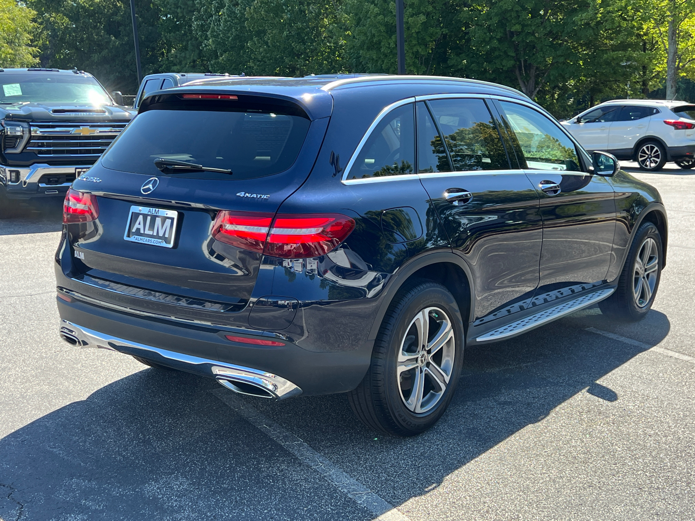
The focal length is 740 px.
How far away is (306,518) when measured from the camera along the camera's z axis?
2.99m

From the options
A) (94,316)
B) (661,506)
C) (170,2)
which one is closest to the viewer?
(661,506)

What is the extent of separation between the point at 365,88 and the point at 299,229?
1011 millimetres

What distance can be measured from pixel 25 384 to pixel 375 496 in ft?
7.85

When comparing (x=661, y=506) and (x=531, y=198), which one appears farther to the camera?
(x=531, y=198)

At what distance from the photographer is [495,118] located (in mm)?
4500

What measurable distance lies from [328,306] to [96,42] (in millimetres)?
58077

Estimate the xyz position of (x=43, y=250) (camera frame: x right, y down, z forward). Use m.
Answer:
(-3.51, -0.11, 8.48)

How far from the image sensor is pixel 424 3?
32.3 metres

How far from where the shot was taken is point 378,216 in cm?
342

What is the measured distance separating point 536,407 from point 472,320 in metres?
0.61

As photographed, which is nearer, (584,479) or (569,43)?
(584,479)

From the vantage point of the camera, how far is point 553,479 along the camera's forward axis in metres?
3.31

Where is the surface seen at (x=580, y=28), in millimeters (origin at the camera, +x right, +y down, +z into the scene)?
(9463, -9445, 29938)

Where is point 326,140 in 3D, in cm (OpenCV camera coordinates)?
(-10, -55, 340)

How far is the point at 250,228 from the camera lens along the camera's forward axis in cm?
319

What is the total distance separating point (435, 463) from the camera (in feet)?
11.5

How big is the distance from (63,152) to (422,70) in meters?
25.8

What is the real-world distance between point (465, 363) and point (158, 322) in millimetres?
2285

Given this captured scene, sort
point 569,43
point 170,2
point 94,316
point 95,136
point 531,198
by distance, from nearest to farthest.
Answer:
point 94,316 → point 531,198 → point 95,136 → point 569,43 → point 170,2

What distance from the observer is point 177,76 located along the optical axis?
15875 mm

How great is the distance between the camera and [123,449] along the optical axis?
359 cm

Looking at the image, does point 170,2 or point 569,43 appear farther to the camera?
point 170,2
